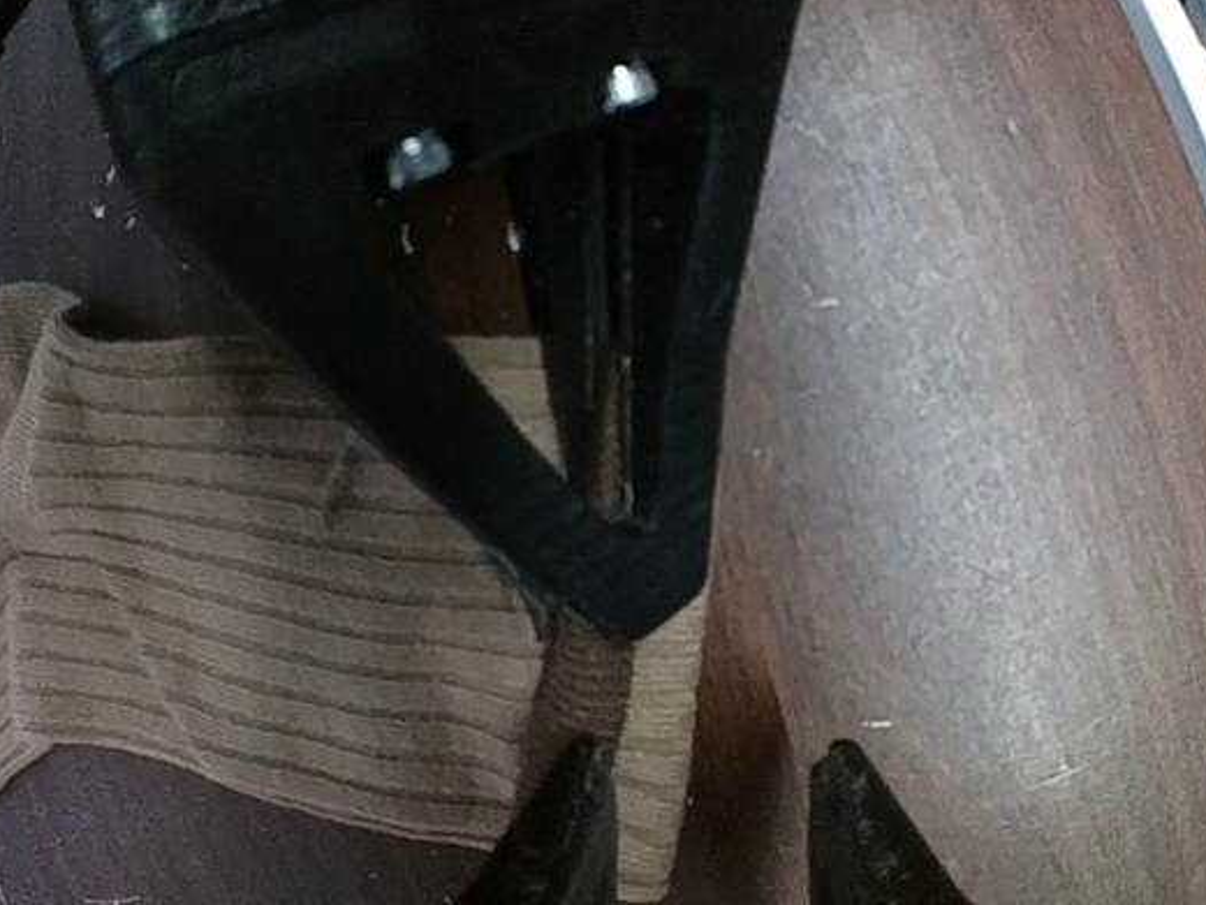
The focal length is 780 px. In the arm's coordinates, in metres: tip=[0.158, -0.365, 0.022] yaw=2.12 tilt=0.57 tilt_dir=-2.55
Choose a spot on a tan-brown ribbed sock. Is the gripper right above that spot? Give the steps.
Tan-brown ribbed sock: at (190, 575)
Where the gripper would land: (714, 739)
Gap right in the image ≈ -0.087 m
Gap up in the image ≈ 0.020 m
Image right, in the arm's axes = (cos(yaw), sin(yaw)) = (cos(2.12), sin(2.12)) = (-0.522, 0.853)
Image up, in the arm's axes = (-sin(yaw), cos(yaw)) = (-0.853, -0.522)
Move = gap right × image right + gap up × image up = -0.087 × (-0.522, 0.853) + 0.020 × (-0.853, -0.522) = (0.028, -0.085) m
New position = tip + move = (0.158, -0.365) + (0.028, -0.085) = (0.186, -0.450) m
Distance to move = √(0.028² + (-0.085)²) = 0.089 m
Lined up (within 0.02 m)? 0.089 ≥ 0.02, so no
